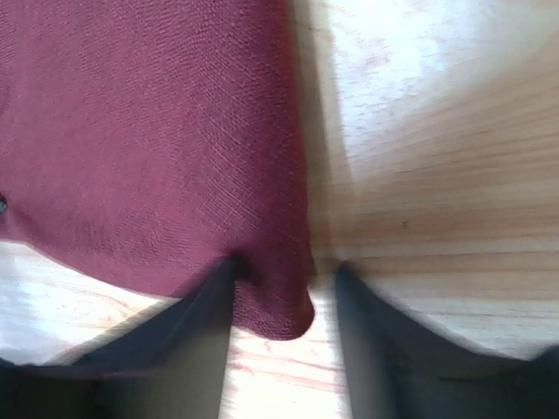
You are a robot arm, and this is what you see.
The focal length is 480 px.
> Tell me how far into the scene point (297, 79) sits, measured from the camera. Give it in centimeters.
approx. 12.7 centimeters
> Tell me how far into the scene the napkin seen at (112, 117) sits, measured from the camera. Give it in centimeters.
approx. 16.6 centimeters
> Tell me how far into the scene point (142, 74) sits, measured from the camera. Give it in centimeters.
approx. 14.9 centimeters
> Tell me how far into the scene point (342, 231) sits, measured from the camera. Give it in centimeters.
approx. 14.3 centimeters
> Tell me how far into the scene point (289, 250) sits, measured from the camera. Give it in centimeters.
approx. 14.3 centimeters
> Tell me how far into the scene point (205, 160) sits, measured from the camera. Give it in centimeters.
approx. 14.5 centimeters
